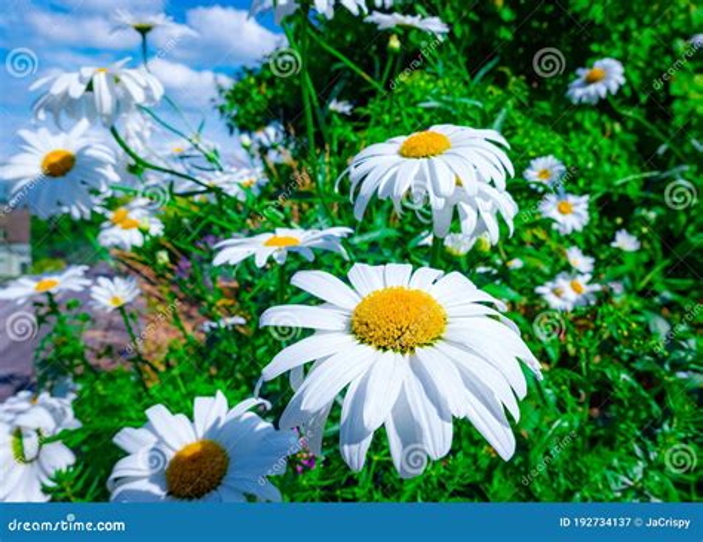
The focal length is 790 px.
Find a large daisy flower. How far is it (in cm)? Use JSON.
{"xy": [401, 363], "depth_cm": 23.0}
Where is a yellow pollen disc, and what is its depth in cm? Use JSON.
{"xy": [398, 320], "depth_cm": 23.6}
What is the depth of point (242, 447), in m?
0.265
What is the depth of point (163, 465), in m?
0.270
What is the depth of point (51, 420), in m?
0.346
